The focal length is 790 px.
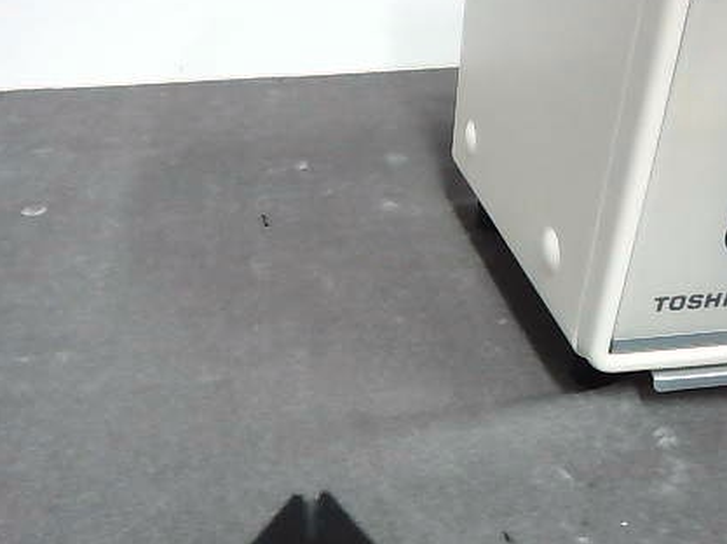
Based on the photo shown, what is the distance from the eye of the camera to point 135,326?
14.68 inches

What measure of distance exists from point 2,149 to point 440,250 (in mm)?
336

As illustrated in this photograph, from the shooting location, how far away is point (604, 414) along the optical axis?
0.32 meters

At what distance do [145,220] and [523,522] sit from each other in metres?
0.29

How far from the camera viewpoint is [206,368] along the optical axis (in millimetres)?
345

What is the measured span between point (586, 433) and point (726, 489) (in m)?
0.05

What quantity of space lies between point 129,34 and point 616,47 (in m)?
0.51

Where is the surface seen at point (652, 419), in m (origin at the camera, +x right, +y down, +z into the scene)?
(0.115, 0.059, 0.321)

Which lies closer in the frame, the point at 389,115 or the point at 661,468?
the point at 661,468

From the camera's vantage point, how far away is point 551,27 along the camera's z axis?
0.32 metres

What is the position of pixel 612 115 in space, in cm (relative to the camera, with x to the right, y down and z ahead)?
(8.1, -5.1, 27.0)

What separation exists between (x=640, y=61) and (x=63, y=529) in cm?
24.2

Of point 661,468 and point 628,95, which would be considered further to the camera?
point 661,468

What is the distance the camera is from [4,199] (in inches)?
19.37

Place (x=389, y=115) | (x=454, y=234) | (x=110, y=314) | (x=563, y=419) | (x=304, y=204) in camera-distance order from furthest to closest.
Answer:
(x=389, y=115), (x=304, y=204), (x=454, y=234), (x=110, y=314), (x=563, y=419)

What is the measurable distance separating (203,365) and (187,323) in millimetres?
35

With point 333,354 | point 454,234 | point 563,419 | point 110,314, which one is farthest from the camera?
point 454,234

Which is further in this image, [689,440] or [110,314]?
[110,314]

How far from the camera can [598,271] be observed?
29.2 cm

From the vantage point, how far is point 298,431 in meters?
0.31

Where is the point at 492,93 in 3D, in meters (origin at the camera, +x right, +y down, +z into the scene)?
(0.062, -0.086, 0.396)

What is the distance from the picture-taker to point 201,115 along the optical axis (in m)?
0.63

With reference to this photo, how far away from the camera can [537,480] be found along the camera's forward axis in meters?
0.29
